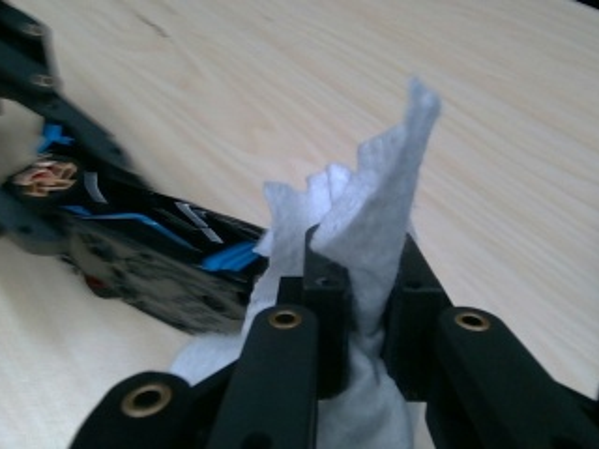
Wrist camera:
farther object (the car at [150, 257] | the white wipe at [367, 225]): The car.
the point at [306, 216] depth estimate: 0.097 meters.
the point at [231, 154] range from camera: 0.240 meters.
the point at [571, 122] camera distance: 0.266 meters.
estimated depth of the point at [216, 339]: 0.160 meters.
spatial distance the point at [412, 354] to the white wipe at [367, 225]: 0.026 meters.
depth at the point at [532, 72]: 0.301 meters.
